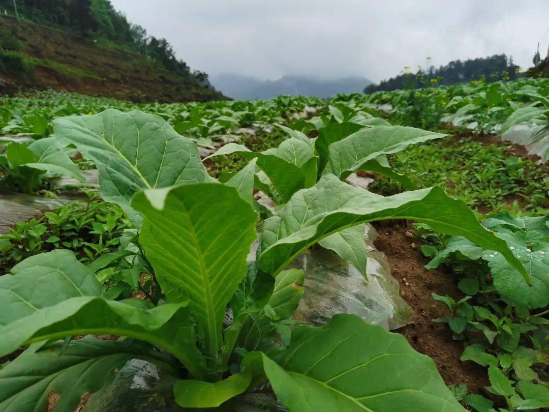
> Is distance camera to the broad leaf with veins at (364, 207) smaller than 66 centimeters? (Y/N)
Y
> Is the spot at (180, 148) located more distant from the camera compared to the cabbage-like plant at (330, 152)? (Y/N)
N
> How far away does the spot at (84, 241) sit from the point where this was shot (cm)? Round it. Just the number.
95
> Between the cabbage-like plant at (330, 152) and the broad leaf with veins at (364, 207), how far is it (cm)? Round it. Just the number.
45
